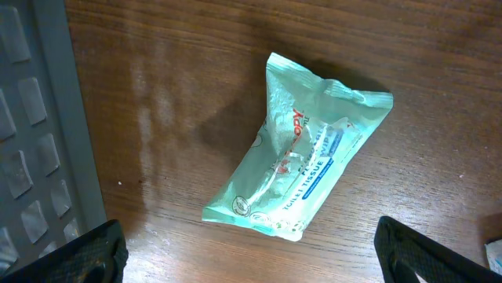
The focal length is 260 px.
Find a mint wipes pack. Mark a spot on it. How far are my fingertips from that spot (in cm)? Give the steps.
Where the fingertips would meet: at (249, 232), depth ≈ 9.5 cm
Mint wipes pack: at (325, 116), depth ≈ 14.5 cm
Ahead = object depth - fingertip depth = 14.5 - 9.5 = 5.0 cm
Right of the fingertips ≈ 4.3 cm
Down from the fingertips ≈ -4.8 cm
Distance = √(ahead² + right² + down²) = √(5.0² + 4.3² + (-4.8)²) = 8.2 cm
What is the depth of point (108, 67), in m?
0.190
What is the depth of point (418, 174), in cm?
18.4
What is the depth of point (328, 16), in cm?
15.2
